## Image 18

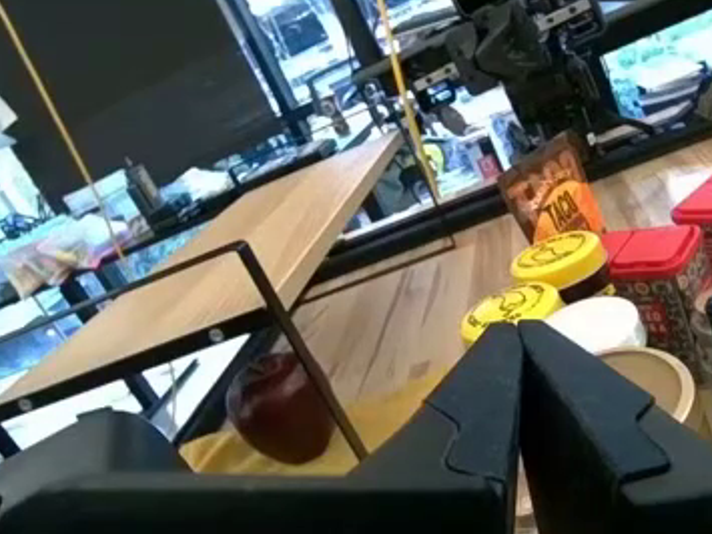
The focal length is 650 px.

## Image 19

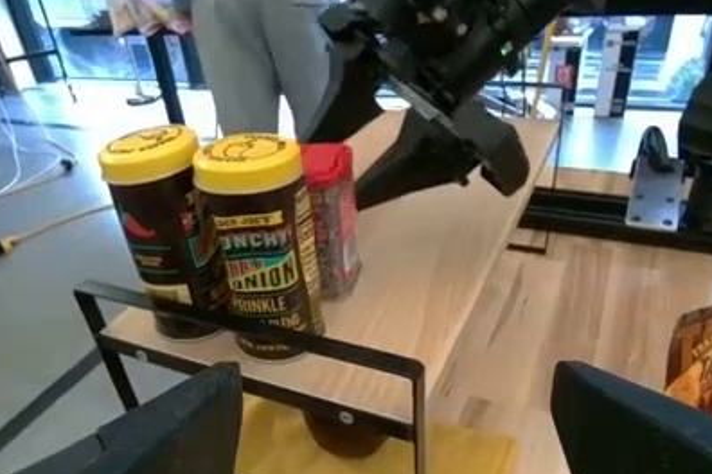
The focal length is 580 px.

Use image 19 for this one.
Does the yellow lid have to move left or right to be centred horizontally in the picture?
Right.
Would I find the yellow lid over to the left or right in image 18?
Right.
